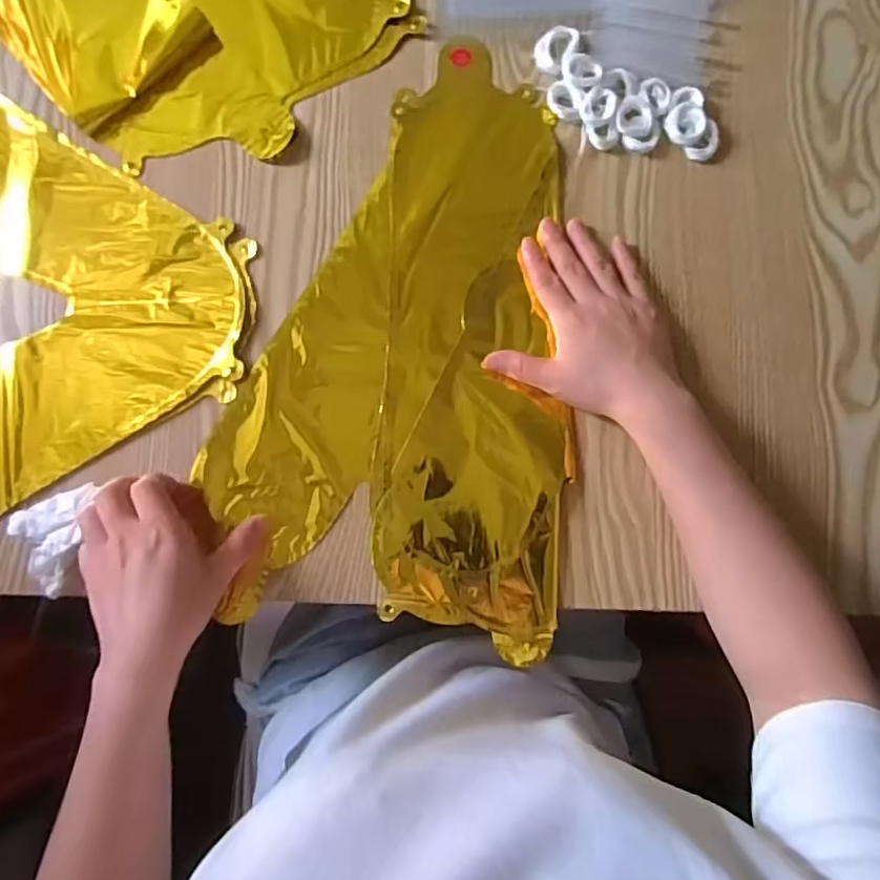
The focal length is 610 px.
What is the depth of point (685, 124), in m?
0.435
